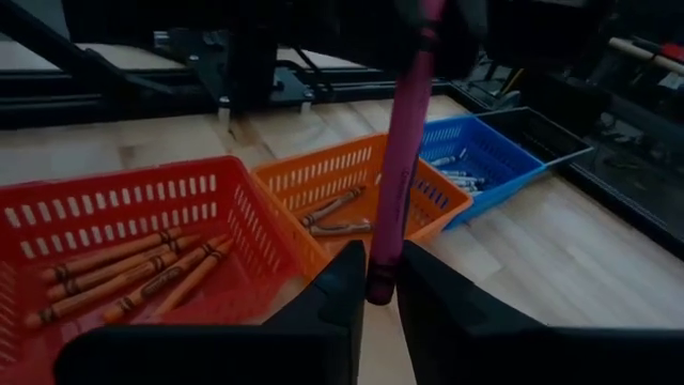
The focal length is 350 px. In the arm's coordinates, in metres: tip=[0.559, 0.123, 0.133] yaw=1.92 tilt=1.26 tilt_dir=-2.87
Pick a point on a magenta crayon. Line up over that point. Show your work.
Magenta crayon: pixel (398, 160)
Where the gripper would land: (379, 252)
Offset right in the image ≈ -0.005 m, after correcting for the viewing angle (in raw pixels, the point is right of the landing spot)
Offset up in the image ≈ -0.002 m
Image right, in the arm's axes = (cos(yaw), sin(yaw)) = (cos(1.92), sin(1.92)) = (-0.342, 0.940)
Image up, in the arm's axes = (-sin(yaw), cos(yaw)) = (-0.940, -0.342)
Move = offset right * image right + offset up * image up = -0.005 * (-0.342, 0.940) + (-0.002) * (-0.940, -0.342) = (0.004, -0.004) m
Goal = tip + move = (0.559, 0.123) + (0.004, -0.004) = (0.563, 0.119) m
Length of the move = sqrt(0.004^2 + (-0.004)^2) = 0.006 m
Lined up before the move (within 0.02 m)? 0.006 < 0.02, so yes
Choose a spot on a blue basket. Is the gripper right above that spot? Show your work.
Blue basket: pixel (481, 151)
Where the gripper would land: (379, 252)
Offset right in the image ≈ 0.187 m
Offset up in the image ≈ 0.296 m
Image right, in the arm's axes = (cos(yaw), sin(yaw)) = (cos(1.92), sin(1.92)) = (-0.342, 0.940)
Image up, in the arm's axes = (-sin(yaw), cos(yaw)) = (-0.940, -0.342)
Move = offset right * image right + offset up * image up = 0.187 * (-0.342, 0.940) + 0.296 * (-0.940, -0.342) = (-0.342, 0.075) m
Goal = tip + move = (0.559, 0.123) + (-0.342, 0.075) = (0.217, 0.198) m
Length of the move = sqrt((-0.342)^2 + 0.075^2) = 0.350 m
Lined up (within 0.02 m)? 0.350 >= 0.02, so no
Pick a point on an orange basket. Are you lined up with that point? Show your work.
Orange basket: pixel (353, 182)
Where the gripper would land: (379, 252)
Offset right in the image ≈ 0.023 m, after correcting for the viewing angle (in raw pixels, the point is left of the landing spot)
Offset up in the image ≈ 0.199 m
Image right, in the arm's axes = (cos(yaw), sin(yaw)) = (cos(1.92), sin(1.92)) = (-0.342, 0.940)
Image up, in the arm's axes = (-sin(yaw), cos(yaw)) = (-0.940, -0.342)
Move = offset right * image right + offset up * image up = 0.023 * (-0.342, 0.940) + 0.199 * (-0.940, -0.342) = (-0.195, -0.046) m
Goal = tip + move = (0.559, 0.123) + (-0.195, -0.046) = (0.364, 0.077) m
Length of the move = sqrt((-0.195)^2 + (-0.046)^2) = 0.200 m
Lined up (within 0.02 m)? 0.200 >= 0.02, so no
